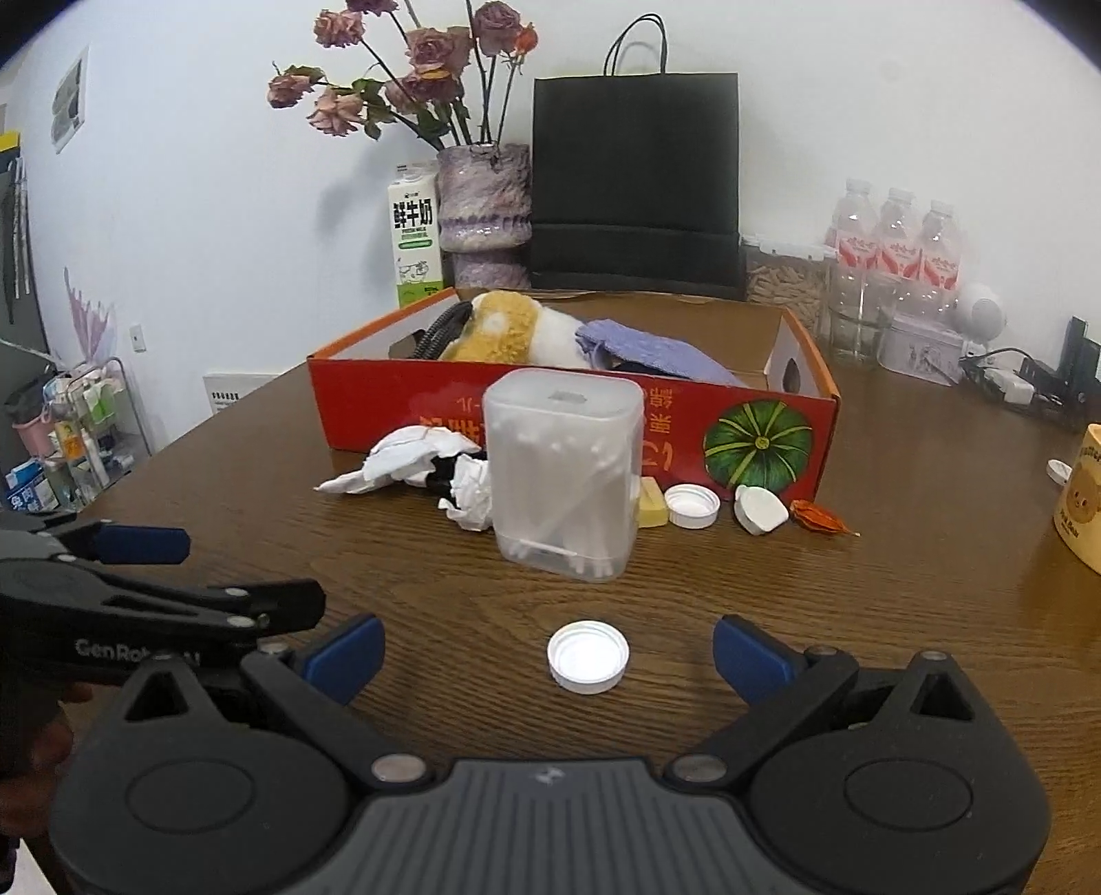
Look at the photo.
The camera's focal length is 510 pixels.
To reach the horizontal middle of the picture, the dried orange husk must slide left.
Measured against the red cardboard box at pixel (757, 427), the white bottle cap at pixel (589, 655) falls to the left in the image.
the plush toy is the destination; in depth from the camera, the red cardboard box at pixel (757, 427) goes farther
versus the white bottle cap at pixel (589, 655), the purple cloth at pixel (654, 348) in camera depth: farther
